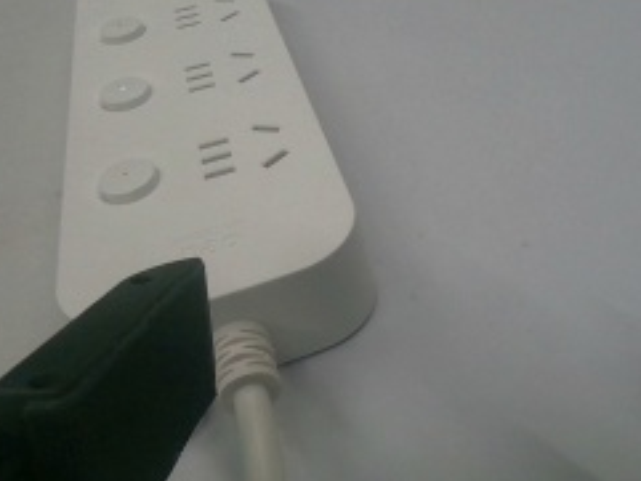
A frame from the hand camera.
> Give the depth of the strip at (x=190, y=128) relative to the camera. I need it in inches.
6.5 inches.
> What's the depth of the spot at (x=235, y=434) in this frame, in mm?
136 millimetres.
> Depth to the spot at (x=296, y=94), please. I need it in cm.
16.8 centimetres.
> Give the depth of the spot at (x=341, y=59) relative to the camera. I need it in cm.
23.9 centimetres.
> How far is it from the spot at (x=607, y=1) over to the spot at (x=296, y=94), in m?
0.166 metres.
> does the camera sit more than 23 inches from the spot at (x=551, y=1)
No.
